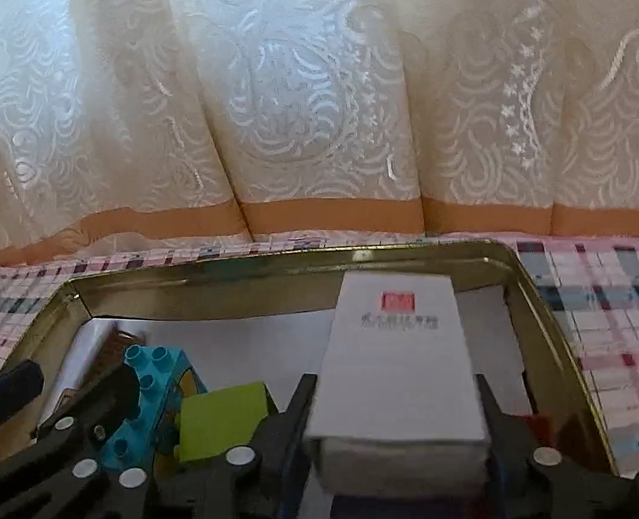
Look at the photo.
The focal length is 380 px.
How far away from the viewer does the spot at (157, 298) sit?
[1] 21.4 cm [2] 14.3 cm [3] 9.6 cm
1
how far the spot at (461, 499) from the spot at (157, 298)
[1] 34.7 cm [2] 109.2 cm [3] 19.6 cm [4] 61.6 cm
3
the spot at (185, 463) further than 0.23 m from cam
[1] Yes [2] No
2
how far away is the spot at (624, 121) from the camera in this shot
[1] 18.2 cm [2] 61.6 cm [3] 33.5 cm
1
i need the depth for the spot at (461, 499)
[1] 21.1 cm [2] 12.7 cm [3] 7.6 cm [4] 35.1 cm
3
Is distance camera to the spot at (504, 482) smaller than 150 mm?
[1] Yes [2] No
1
